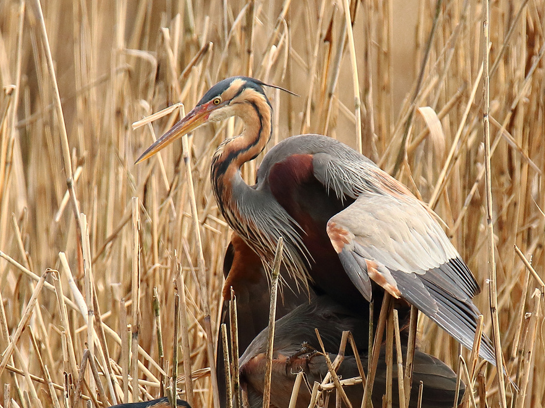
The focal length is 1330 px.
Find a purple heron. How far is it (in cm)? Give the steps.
Position in the image: (333, 215)
Edges: (189, 113), (492, 348)
Size in pixels = √((492 - 189)² + (348 - 113)²) = 383 px
True size ≈ 52.0 cm
Distance = focal length × true size / size in pixels = 1330 × 52.0 / 383 = 180.6 cm
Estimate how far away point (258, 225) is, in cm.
180.8
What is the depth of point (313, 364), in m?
1.76
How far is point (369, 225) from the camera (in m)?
1.66
